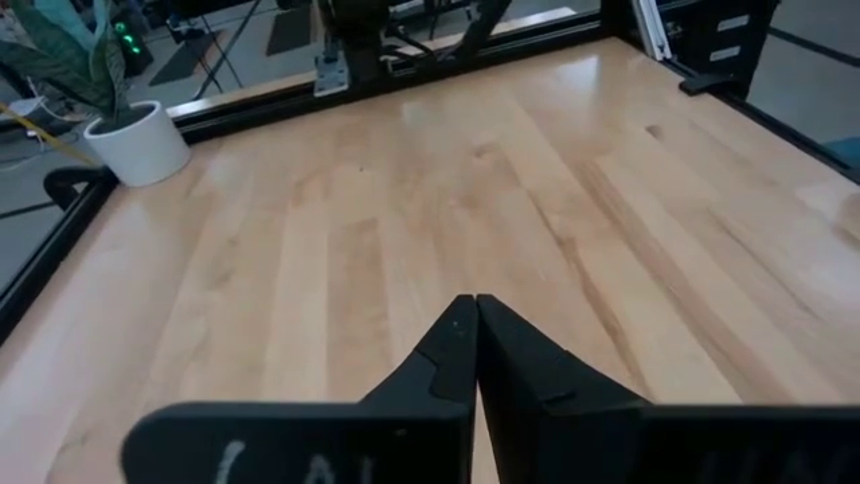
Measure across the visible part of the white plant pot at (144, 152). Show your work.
True size ≈ 9.5 cm
Edge pixels: (107, 164), (173, 122)
Size in the image = √((173 − 107)² + (164 − 122)²) = 78 px
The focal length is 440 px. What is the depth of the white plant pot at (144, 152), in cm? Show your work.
Depth = focal length × true size / size in the image = 440 × 9.5 / 78 = 53.6 cm
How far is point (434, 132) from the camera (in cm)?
52.6
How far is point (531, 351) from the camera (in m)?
0.074
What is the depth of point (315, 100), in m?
0.634
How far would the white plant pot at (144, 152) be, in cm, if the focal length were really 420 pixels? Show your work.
Depth = focal length × true size / size in the image = 420 × 9.5 / 78 = 51.2 cm
